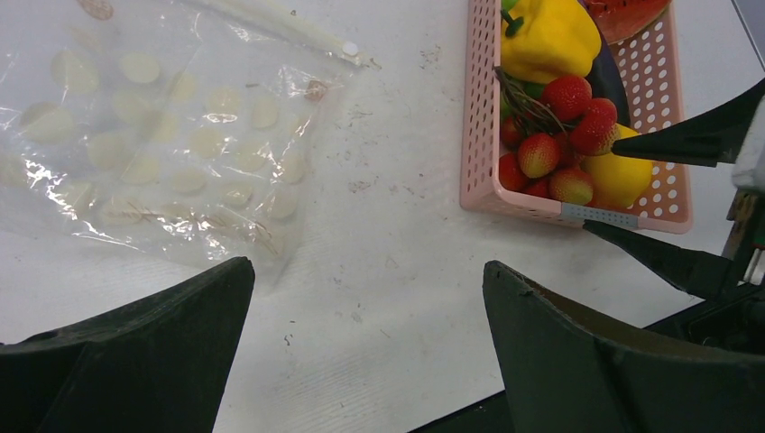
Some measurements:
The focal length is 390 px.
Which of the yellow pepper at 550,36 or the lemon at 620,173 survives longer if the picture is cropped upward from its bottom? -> the yellow pepper
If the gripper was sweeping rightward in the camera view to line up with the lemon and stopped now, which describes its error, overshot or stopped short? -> stopped short
